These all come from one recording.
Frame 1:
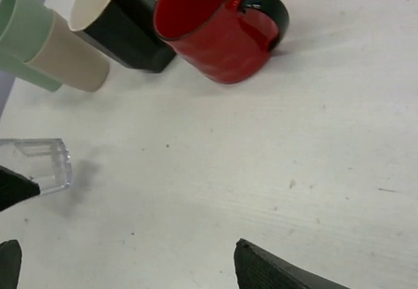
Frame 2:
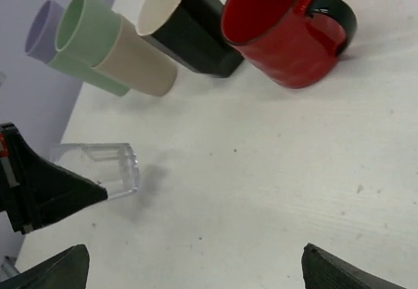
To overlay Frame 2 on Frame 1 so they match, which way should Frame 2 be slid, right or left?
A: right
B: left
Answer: B: left
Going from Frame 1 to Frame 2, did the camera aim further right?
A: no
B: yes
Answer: A: no
